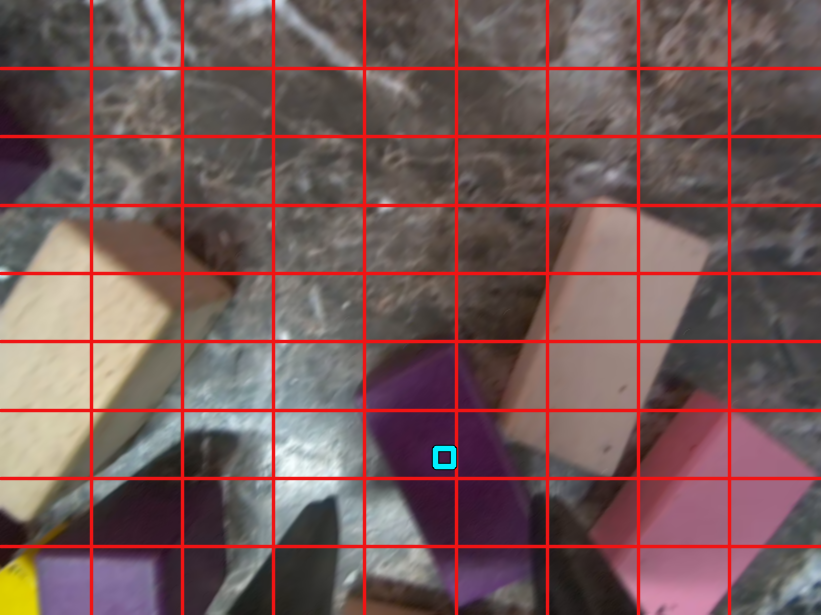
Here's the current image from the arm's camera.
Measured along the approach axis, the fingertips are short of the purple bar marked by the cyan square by 11 millimetres.
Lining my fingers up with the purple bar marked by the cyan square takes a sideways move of 3 millimetres right.
